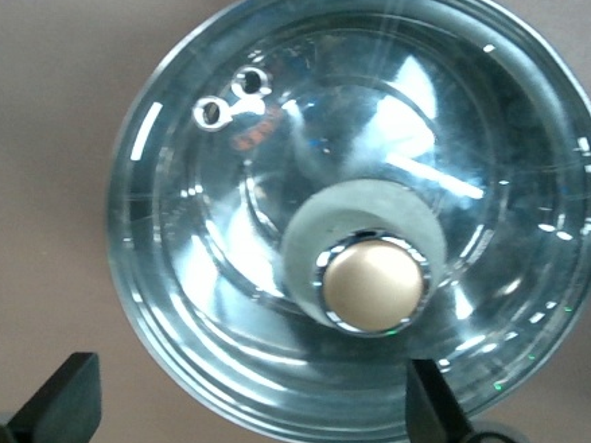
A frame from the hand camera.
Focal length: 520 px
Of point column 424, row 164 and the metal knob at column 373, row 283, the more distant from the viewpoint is point column 424, row 164.
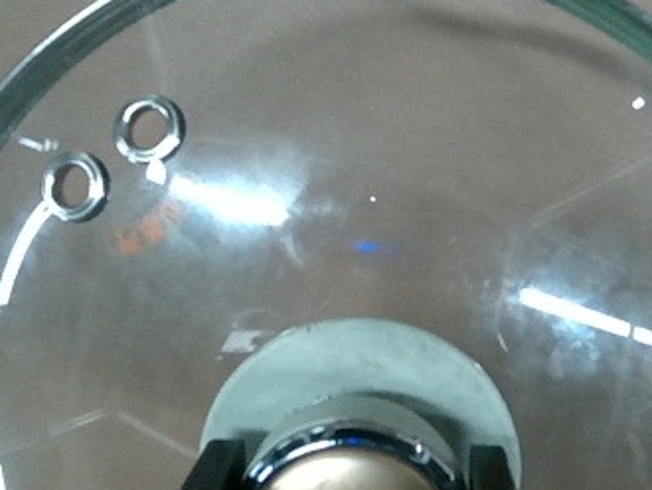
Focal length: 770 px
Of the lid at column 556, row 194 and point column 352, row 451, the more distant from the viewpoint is the lid at column 556, row 194.
